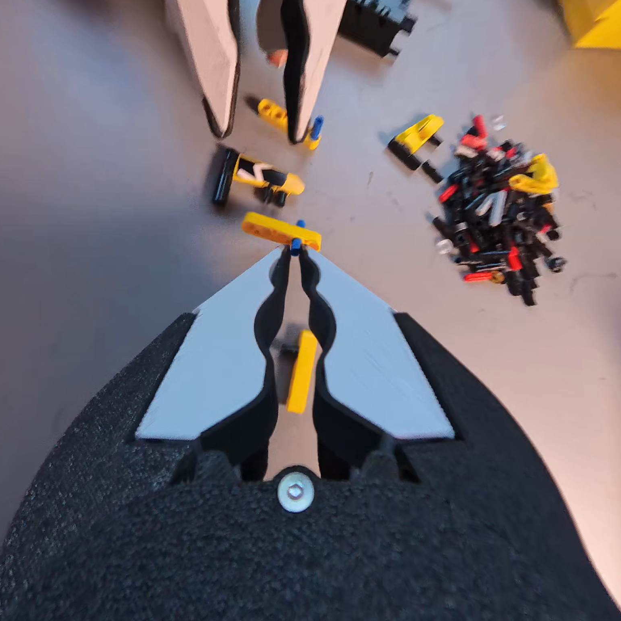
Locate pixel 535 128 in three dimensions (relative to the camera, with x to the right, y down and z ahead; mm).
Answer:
(161, -131, 228)

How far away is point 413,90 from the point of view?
8.22 inches

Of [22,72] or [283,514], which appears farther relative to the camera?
[22,72]

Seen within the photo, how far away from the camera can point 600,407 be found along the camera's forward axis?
0.208 meters

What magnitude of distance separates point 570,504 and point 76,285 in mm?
283

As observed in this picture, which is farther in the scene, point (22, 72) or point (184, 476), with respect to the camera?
point (22, 72)

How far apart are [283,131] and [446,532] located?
0.640 ft

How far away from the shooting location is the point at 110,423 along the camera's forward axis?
0.067 m

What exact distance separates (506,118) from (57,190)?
0.933ft

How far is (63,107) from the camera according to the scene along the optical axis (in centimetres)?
15.7

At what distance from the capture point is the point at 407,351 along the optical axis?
85mm

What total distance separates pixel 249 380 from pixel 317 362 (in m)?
0.098

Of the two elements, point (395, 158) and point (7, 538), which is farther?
point (395, 158)

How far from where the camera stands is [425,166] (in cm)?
19.9

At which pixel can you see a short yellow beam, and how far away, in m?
(279, 232), 0.153 m

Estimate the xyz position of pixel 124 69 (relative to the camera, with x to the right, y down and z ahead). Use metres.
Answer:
(-0.104, -0.135, 0.167)

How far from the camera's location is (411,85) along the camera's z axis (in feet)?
0.686

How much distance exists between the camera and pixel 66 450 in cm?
6.2

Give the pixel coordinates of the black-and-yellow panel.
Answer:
(258, 177)
